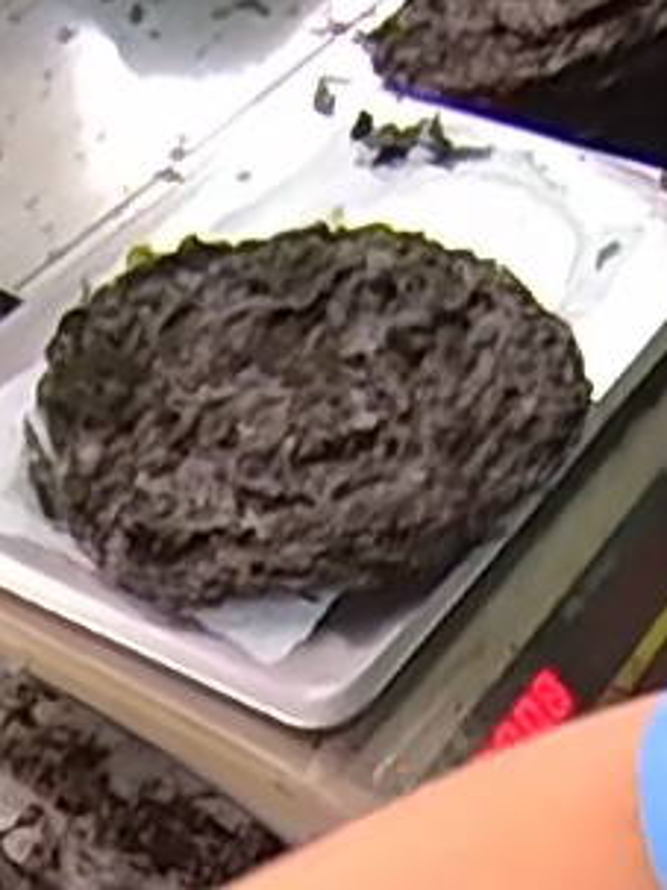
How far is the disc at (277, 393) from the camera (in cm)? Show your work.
Edges: (29, 449), (593, 385)
Real span ~ 20.4 cm
Span in pixels = sqrt((593 - 29)**2 + (449 - 385)**2) = 568 px
Focal length ~ 1640 px
Distance from the camera = focal length * real span / span in pixels = 1640 * 20.4 / 568 = 58.9 cm
